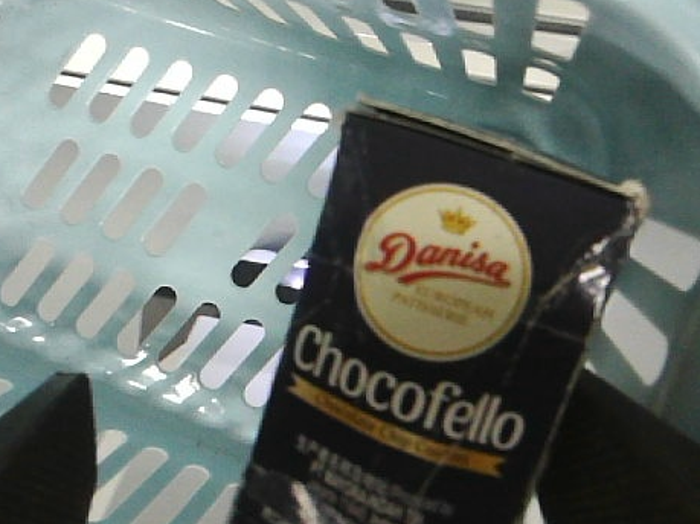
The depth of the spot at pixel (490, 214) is 4in.
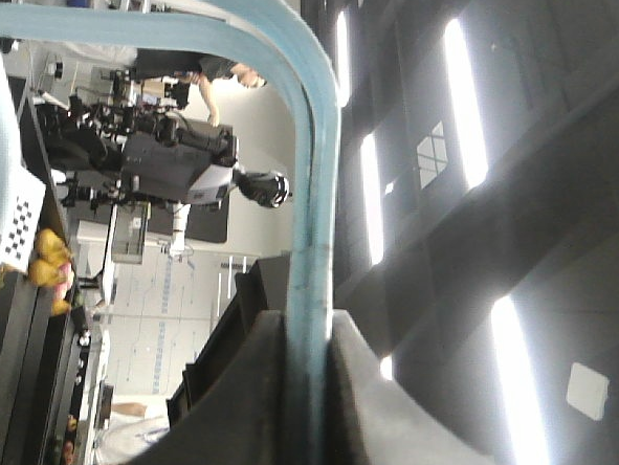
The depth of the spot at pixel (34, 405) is 75in.
